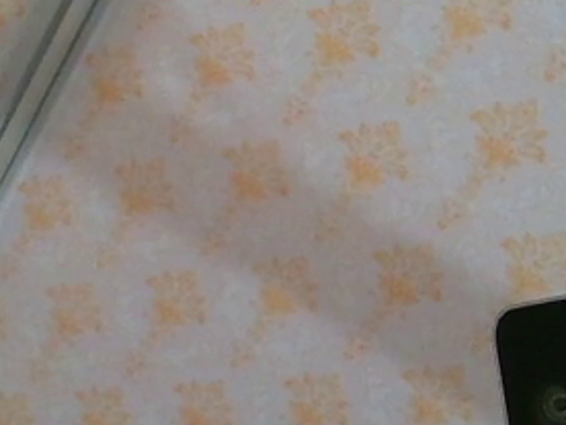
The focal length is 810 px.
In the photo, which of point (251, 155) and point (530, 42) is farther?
point (251, 155)

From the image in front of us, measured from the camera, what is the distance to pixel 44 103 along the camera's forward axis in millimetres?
674

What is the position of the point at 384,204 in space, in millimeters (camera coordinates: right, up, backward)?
(75, 5, -622)

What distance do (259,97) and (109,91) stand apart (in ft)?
0.418

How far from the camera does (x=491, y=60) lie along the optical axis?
1.977ft

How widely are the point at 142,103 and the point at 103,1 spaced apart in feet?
0.286

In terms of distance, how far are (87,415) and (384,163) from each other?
332mm

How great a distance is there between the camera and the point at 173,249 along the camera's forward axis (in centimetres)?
66.2

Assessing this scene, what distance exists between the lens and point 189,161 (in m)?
0.657

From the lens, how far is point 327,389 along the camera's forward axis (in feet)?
2.078

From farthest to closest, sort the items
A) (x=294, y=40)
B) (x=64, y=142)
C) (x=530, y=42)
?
1. (x=64, y=142)
2. (x=294, y=40)
3. (x=530, y=42)

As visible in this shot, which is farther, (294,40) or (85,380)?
(85,380)

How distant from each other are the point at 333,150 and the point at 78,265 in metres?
0.237

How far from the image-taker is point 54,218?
0.686 meters

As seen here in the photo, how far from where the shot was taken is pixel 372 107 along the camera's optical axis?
0.623 m

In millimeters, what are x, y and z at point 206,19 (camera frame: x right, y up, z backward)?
(-62, 149, -652)

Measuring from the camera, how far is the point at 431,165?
2.012ft

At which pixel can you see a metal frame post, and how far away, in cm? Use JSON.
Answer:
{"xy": [5, 134], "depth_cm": 67.2}
